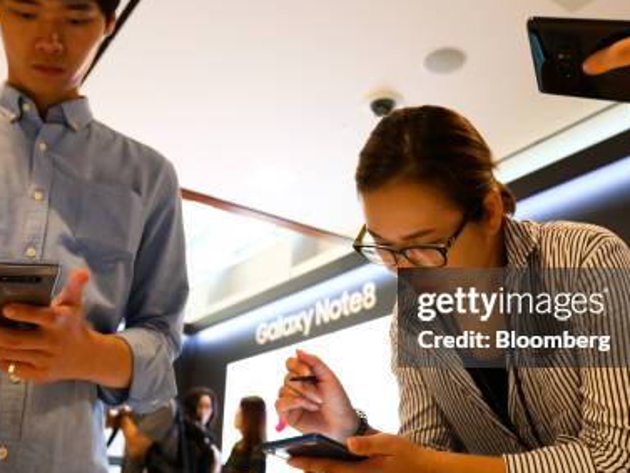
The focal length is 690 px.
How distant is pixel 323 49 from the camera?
352 cm

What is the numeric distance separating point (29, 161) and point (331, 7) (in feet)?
7.40

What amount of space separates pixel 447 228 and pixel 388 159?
0.63 ft

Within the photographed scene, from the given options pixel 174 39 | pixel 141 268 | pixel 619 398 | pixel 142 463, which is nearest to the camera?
pixel 619 398

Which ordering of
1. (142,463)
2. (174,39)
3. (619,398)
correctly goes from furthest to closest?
(142,463), (174,39), (619,398)

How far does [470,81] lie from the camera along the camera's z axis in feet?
12.5

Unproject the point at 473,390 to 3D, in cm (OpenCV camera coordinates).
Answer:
(31, 30, 138)

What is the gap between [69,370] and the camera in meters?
1.02

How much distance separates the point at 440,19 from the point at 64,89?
7.80ft

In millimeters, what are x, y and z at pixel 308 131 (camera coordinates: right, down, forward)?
(-42, -657, 4294)

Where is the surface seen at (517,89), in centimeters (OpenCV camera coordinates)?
(113, -82, 385)

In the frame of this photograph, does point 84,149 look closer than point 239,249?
Yes

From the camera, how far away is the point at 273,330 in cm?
733

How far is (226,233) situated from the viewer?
24.5 ft

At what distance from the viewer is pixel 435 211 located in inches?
57.6

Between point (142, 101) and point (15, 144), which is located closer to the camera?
point (15, 144)

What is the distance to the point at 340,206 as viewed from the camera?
209 inches

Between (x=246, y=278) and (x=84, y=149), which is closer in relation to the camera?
(x=84, y=149)

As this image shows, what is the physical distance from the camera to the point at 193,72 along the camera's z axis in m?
3.75

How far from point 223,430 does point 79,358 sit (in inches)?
283

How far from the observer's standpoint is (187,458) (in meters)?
4.67

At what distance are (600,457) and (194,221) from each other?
6.38 meters

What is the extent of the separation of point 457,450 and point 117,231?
2.76 feet
